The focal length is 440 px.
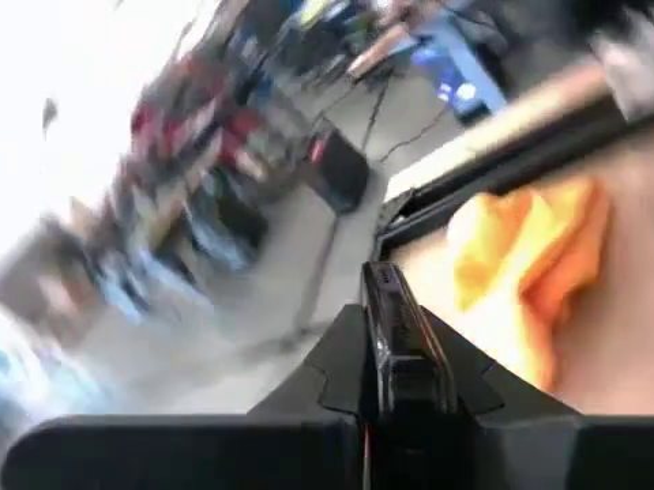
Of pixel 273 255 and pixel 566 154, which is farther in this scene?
pixel 273 255

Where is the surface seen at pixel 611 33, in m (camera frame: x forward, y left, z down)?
(0.339, -0.227, -0.169)

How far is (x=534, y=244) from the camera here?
309 mm

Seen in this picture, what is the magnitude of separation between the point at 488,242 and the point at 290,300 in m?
2.381

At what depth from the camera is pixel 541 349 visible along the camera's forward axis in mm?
287

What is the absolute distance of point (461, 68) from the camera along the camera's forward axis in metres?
1.930

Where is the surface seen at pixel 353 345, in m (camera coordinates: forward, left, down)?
(0.081, -0.005, 0.018)

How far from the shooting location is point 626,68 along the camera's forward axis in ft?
1.129

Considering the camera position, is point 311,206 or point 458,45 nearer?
point 458,45

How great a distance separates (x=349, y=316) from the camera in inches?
3.83

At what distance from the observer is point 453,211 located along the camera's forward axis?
476 mm

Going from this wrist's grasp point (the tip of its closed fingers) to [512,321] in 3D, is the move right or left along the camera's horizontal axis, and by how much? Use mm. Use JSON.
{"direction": "right", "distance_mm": 114}

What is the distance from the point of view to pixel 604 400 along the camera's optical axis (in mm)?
250

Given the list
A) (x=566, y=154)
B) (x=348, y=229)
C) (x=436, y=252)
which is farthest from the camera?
(x=348, y=229)

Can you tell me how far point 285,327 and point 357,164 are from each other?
122.3 centimetres

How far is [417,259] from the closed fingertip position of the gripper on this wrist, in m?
0.391

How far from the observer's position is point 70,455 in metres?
0.036

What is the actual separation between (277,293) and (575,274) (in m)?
2.677

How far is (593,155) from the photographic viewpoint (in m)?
0.374

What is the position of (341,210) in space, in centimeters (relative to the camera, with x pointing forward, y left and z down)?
(282.9, -9.6, -22.2)

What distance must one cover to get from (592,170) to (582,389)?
19.6 cm

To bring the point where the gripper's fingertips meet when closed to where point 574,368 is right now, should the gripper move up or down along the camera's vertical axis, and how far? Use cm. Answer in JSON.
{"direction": "down", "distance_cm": 6.0}

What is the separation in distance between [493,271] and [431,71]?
1.966 metres

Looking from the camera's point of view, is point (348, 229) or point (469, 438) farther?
point (348, 229)

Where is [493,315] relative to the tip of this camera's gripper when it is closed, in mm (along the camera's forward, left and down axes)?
(204, -106, 31)

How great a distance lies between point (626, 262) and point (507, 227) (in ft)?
0.272

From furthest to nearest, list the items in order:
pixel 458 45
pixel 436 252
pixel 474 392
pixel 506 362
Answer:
pixel 458 45 > pixel 436 252 > pixel 506 362 > pixel 474 392
